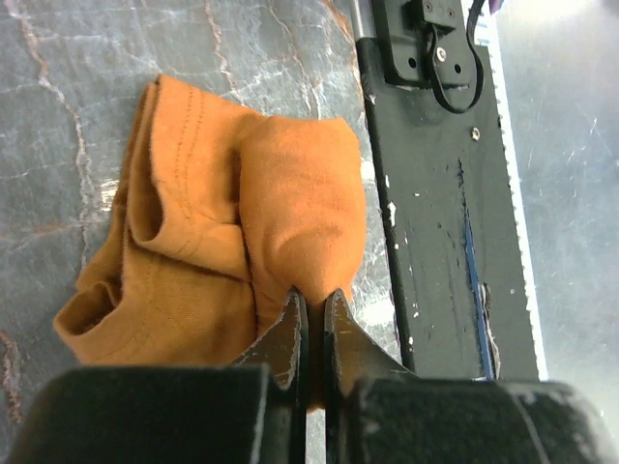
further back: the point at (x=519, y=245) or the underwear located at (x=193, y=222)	The point at (x=519, y=245).
